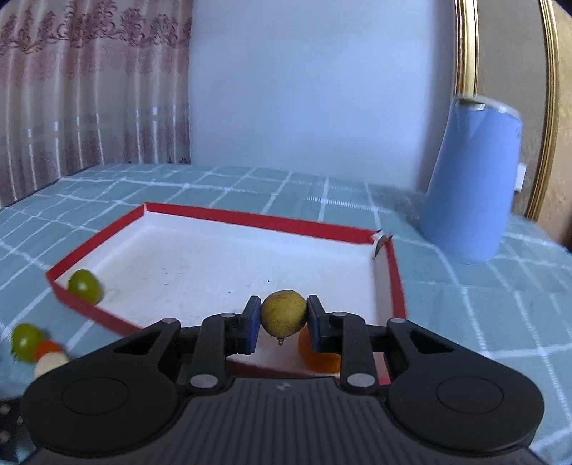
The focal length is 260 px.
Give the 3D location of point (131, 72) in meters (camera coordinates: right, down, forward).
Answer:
(-0.692, -0.755, 0.905)

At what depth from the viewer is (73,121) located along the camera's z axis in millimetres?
768

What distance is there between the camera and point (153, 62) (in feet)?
3.203

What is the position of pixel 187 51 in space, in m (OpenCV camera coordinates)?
(-0.494, -0.969, 1.081)

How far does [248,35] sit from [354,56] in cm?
48.6

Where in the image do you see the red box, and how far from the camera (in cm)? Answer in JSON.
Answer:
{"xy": [250, 216], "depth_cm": 31.8}

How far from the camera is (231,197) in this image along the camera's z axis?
18.20 inches

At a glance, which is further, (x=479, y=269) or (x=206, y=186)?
(x=206, y=186)

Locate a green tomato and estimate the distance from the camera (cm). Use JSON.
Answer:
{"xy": [85, 284], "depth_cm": 19.2}

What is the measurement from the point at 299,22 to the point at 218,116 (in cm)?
58.7

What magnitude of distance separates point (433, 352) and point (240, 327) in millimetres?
70

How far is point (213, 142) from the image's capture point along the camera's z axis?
4.094 feet

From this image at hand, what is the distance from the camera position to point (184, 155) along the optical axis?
4.420 feet

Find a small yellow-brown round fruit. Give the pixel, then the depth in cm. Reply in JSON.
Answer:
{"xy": [283, 317], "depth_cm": 11.7}

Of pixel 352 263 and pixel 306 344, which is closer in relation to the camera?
pixel 306 344

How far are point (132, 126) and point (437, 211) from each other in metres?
1.262

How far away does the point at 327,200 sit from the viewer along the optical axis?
0.475 metres

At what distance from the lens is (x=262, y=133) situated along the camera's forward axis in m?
1.118

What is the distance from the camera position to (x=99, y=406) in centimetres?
3.9

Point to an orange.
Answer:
(318,358)

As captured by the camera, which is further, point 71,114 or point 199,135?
point 199,135
